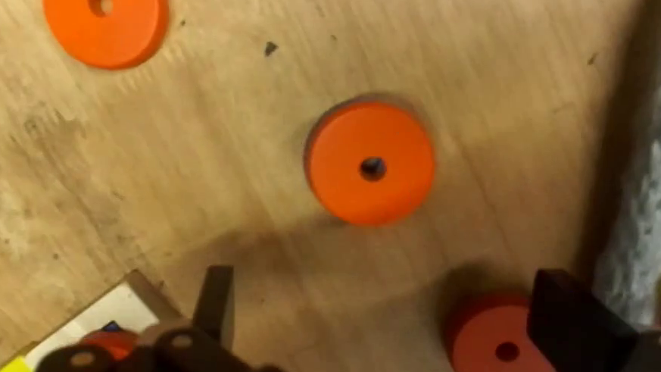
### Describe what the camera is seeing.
The camera looks down at a worn, light brown surface with several round orange or red pieces that have holes in their centers. Dark gripper parts show along the bottom edge, near a pale block-like object in the lower left. A rough grey-white object runs along the right side.

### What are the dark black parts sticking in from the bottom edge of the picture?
They look like the fingers of the gripper that the camera is mounted on.

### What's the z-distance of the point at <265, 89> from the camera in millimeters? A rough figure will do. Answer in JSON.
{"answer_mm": 175}

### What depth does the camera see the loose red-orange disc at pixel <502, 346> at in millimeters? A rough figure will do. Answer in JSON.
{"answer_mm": 191}

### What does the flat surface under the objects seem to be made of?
It seems to be made of wood, possibly plywood.

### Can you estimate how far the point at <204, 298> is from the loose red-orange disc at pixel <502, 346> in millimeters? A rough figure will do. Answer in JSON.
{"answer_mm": 109}

